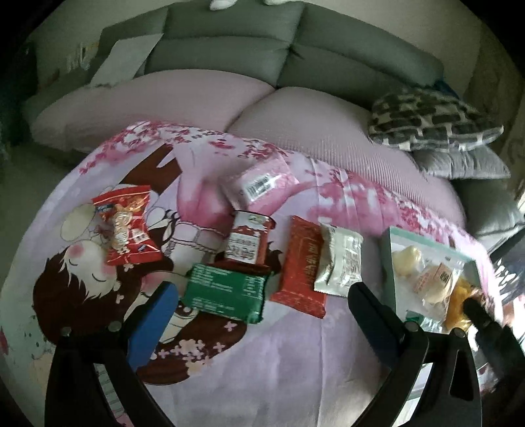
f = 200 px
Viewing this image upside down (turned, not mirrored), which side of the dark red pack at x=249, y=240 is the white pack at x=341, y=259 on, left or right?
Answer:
left
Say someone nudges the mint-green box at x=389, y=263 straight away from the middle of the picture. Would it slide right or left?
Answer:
right
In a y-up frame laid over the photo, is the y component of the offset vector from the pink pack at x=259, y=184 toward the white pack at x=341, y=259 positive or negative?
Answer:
negative
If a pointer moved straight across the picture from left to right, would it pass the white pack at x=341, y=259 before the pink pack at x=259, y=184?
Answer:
no
